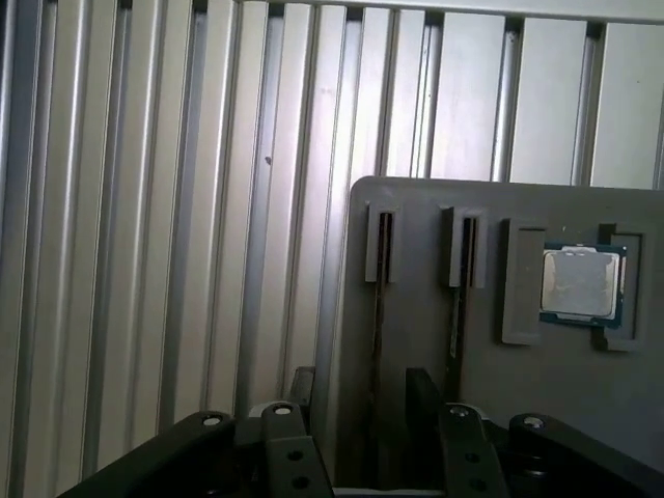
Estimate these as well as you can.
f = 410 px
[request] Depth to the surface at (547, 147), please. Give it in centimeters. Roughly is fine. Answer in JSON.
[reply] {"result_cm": 20}
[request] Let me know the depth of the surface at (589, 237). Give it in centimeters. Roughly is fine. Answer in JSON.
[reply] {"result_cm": 19}
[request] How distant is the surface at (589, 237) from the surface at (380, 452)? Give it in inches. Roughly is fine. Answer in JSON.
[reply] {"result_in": 6}
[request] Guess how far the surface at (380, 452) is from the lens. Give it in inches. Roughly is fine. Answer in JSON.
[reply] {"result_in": 8}
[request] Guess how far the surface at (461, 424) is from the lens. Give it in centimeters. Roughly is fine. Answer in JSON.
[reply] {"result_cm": 10}
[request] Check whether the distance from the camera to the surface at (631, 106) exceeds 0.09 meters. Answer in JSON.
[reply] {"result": true}
